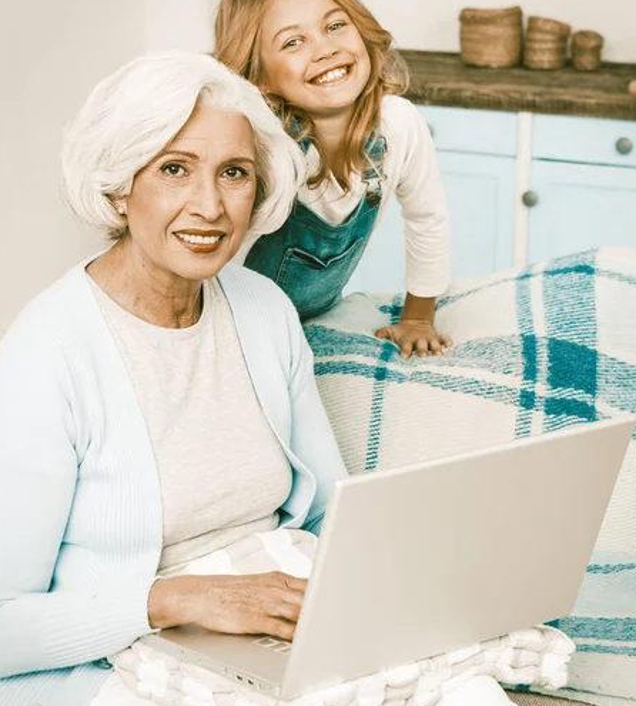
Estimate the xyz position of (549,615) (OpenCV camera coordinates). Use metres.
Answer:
(0.25, 0.28, 1.42)

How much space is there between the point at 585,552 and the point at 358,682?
0.96ft

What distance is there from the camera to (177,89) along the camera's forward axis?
4.84ft

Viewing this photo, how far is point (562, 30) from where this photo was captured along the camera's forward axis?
353 centimetres

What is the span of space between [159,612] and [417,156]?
1.02 meters

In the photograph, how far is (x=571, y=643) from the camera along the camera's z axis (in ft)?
4.80

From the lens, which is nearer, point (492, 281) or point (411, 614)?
point (411, 614)

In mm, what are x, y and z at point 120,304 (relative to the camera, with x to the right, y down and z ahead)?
(-227, -56, 1548)

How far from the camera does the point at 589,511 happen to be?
1360 millimetres

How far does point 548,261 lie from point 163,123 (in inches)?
34.1

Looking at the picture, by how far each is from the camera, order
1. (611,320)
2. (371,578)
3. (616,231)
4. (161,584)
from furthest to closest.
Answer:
(616,231) > (611,320) > (161,584) > (371,578)

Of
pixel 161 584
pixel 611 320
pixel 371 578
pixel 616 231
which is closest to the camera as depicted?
pixel 371 578

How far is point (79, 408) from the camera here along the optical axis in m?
1.44

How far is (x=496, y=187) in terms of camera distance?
335 cm

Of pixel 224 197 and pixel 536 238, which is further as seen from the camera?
pixel 536 238

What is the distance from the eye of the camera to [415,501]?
3.78 ft

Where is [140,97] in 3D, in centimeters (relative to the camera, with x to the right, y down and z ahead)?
(-19, -28, 147)

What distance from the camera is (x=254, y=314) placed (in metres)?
1.69

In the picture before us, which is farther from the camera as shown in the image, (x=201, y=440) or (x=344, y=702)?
(x=201, y=440)

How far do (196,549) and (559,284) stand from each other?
31.3 inches

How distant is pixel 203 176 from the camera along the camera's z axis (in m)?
1.52

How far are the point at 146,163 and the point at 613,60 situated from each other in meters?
2.45

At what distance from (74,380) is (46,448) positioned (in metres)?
0.09
